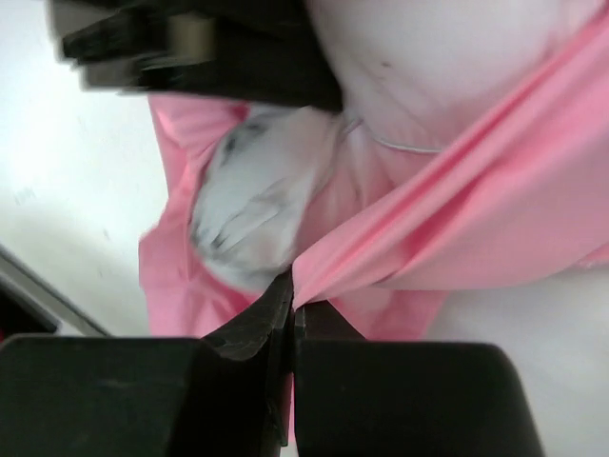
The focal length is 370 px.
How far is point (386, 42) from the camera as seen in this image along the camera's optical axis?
0.491 feet

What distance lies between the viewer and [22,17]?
43.7 cm

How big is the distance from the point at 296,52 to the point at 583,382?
0.970ft

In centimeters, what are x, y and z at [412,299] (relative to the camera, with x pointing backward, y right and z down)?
(-25.1, 6.7, 5.0)

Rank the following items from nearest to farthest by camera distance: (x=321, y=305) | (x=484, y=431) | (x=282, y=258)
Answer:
(x=484, y=431) → (x=321, y=305) → (x=282, y=258)

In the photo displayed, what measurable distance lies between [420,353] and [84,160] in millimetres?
456

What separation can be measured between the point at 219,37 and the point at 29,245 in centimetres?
42.5

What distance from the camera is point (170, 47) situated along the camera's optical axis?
0.297 ft

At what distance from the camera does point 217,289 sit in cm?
19.5

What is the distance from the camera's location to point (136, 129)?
1.262 ft

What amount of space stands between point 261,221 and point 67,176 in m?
0.363

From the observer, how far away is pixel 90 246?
39.2cm

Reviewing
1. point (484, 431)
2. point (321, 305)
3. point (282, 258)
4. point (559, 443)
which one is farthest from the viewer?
point (559, 443)

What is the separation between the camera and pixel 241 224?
0.486ft

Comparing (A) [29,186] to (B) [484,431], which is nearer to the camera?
(B) [484,431]

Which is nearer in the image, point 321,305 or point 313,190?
point 321,305

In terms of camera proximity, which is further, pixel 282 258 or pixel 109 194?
pixel 109 194

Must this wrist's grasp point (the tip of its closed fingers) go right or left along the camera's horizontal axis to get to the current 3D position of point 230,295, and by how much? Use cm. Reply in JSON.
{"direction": "left", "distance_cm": 3.7}

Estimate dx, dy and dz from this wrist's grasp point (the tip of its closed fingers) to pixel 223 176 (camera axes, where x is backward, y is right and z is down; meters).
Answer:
(-0.005, -0.031, -0.039)

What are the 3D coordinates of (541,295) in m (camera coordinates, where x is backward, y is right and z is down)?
(-0.276, 0.171, 0.052)

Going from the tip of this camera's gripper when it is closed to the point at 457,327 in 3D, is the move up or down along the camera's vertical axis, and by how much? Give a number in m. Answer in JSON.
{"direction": "down", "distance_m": 0.060}

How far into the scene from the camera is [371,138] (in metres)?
0.174

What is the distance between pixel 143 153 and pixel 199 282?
0.240 metres

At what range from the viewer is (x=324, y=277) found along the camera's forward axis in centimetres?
12.0

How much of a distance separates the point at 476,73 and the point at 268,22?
0.082m

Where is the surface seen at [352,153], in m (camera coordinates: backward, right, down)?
(-0.174, 0.018, -0.033)

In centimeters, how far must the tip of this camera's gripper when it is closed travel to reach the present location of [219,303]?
6.7
